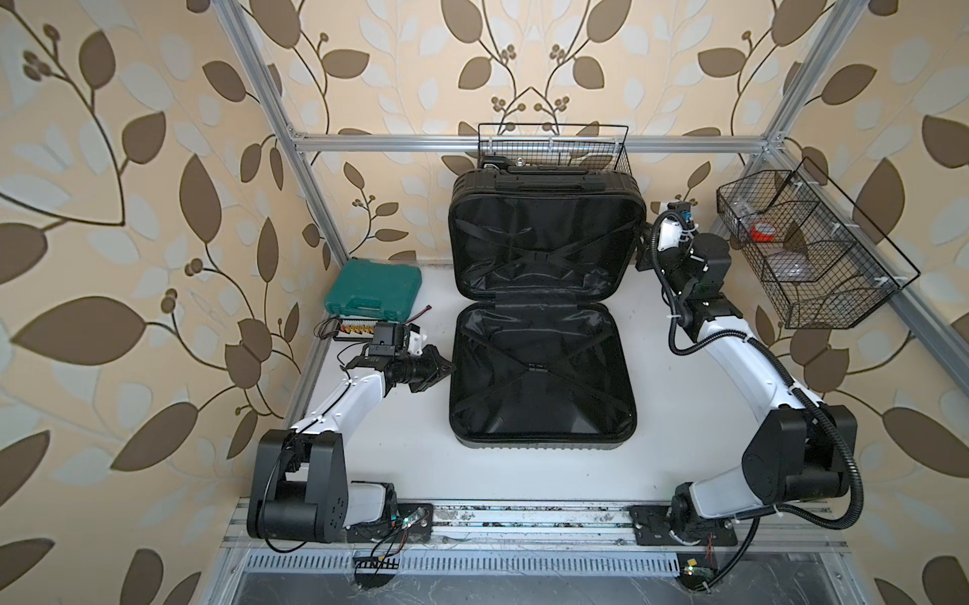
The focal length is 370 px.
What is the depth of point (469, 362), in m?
0.99
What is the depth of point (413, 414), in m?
0.81
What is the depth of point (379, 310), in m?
1.06
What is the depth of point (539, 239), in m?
0.96
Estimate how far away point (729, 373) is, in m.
0.56
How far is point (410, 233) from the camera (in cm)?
118.6
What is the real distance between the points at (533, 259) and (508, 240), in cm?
8.5
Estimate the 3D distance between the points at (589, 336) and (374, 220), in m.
0.74
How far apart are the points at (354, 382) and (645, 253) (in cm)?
56.9
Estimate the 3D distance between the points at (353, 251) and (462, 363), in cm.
59.1
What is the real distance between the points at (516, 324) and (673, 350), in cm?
49.5
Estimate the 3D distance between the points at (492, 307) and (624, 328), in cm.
40.7
